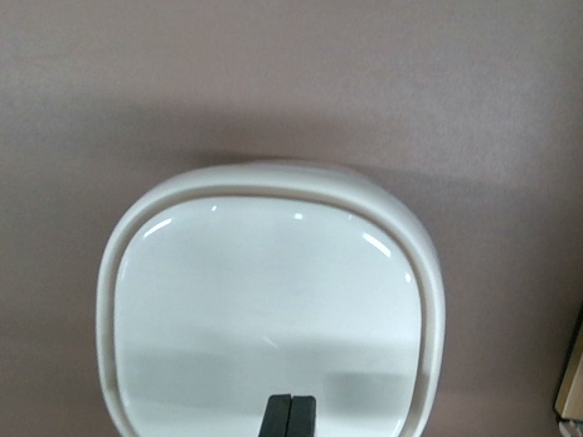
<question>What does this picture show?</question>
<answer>A glossy white object with a rounded-square shape and a raised rim sits on a plain brownish surface, with dark gripper fingertips at the bottom edge and part of a tan object at the right.</answer>
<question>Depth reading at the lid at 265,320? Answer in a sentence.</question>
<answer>It's about 17.9 centimeters away.</answer>
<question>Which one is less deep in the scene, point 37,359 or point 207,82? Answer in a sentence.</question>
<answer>Pretty sure it's point 207,82.</answer>
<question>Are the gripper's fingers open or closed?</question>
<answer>Closed, or very nearly so</answer>
